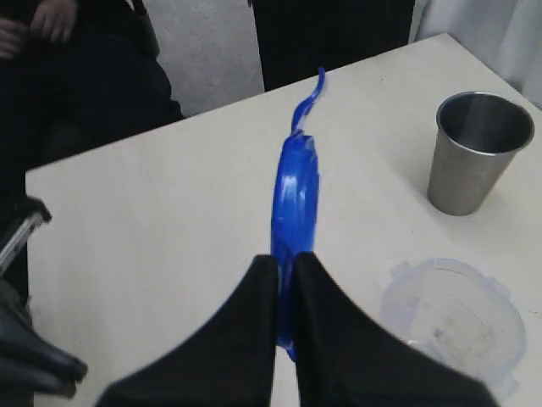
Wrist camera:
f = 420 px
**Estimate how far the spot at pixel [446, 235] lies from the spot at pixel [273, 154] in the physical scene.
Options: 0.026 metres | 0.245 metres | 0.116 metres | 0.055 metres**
0.245 metres

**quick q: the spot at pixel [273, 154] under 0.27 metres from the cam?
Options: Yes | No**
No

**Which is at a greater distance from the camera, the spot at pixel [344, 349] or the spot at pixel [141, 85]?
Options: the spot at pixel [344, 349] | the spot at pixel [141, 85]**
the spot at pixel [141, 85]

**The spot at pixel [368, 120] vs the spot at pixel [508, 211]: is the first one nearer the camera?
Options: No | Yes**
No

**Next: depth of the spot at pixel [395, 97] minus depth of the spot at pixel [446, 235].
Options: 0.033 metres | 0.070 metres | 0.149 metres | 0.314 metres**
0.149 metres

